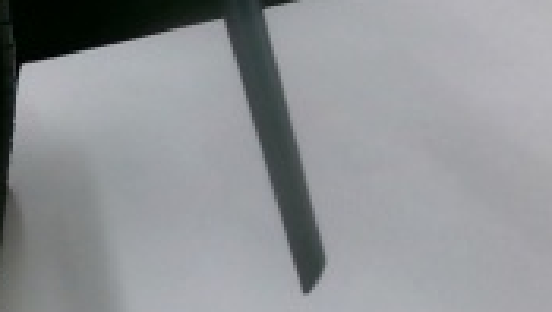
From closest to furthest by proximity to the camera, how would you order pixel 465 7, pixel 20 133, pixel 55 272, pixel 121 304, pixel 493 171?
pixel 121 304
pixel 55 272
pixel 493 171
pixel 20 133
pixel 465 7

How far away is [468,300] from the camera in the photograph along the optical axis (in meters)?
0.26

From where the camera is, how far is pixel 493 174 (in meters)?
0.33

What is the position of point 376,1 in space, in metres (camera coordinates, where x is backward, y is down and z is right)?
(-0.541, -0.117, 0.076)

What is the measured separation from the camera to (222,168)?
367mm

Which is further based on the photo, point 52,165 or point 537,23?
point 537,23

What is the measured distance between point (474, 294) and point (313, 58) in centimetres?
24.2

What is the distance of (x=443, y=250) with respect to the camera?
288mm

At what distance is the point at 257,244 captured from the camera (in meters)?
0.31

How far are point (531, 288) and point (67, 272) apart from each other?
19.7 cm

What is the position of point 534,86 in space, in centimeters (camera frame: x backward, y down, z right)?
(-39.3, -3.7, 14.1)

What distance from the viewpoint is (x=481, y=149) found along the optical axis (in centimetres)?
34.9

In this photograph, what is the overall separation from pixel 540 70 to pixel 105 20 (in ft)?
1.88

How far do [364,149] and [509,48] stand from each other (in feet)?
0.45

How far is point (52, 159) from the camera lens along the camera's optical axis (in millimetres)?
404

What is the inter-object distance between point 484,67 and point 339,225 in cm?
16.6

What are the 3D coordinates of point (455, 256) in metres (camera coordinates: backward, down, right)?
(-0.284, 0.042, 0.073)

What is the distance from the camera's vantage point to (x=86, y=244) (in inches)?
12.75

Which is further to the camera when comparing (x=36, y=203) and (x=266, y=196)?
(x=36, y=203)

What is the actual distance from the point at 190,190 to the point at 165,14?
0.55m

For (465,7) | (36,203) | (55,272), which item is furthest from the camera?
(465,7)

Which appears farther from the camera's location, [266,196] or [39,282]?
[266,196]

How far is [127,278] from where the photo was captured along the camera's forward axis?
11.75 inches
